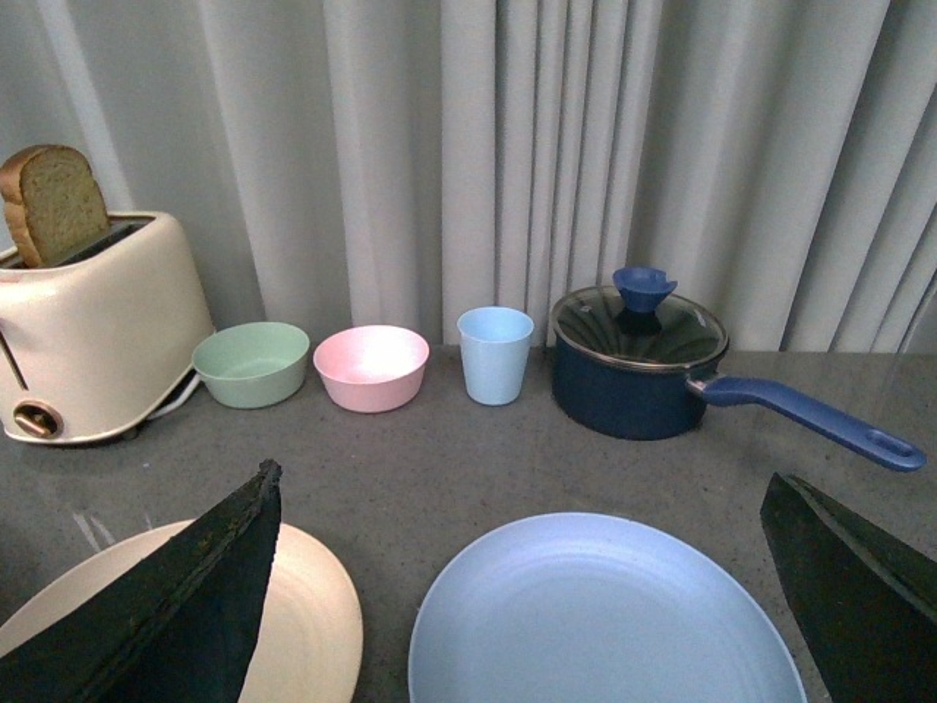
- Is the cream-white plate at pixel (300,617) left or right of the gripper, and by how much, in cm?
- left 11.7 centimeters
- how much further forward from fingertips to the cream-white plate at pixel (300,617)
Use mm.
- approx. 164 millimeters
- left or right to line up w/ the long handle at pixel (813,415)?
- right
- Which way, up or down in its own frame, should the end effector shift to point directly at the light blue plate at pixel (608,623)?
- down
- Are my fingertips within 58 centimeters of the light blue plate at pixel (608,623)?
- yes
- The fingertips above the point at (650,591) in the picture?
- yes
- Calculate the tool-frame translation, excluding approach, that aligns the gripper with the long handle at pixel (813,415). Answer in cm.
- right 25.4 centimeters, down 18.9 centimeters
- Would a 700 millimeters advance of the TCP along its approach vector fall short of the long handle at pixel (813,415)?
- no
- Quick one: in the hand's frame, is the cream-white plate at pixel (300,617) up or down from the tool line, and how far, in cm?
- down 26.3 centimeters
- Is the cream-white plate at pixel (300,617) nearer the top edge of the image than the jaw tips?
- no
